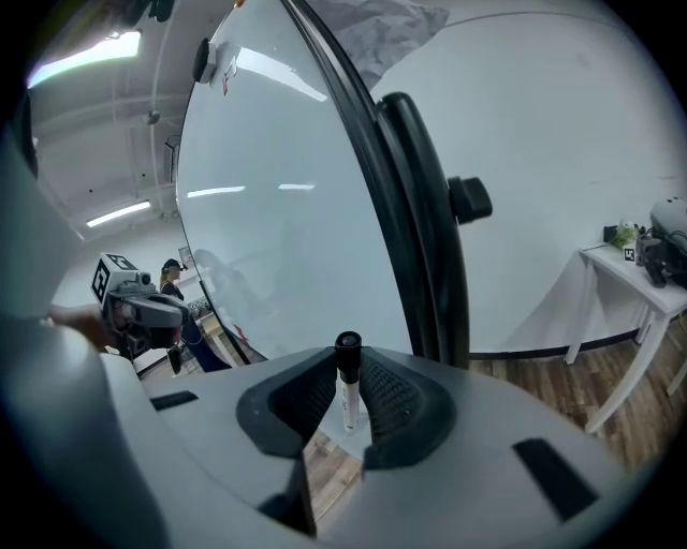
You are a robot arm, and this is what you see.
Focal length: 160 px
Give me the range from the camera to the point at column 433, row 335. No need to be exact.
Answer:
Close to 10 centimetres.
The point at column 385, row 156 is less than 20 centimetres from camera, true?
Answer:
Yep.
Give an estimate of the distance between the point at column 442, row 344 and the point at column 385, row 156. No need to be exact.
Answer:
That's roughly 12 centimetres.
For the point at column 400, row 343 and the point at column 442, row 344, which is farther from the camera?
Answer:
The point at column 400, row 343 is the more distant one.
I want to know how far the point at column 437, row 320 is from the camera. No need to be exact.
Answer:
Estimated at 9 centimetres.
Could you work out the distance between the point at column 400, row 343 and the point at column 366, row 255? No need to be exact.
Answer:
~8 centimetres
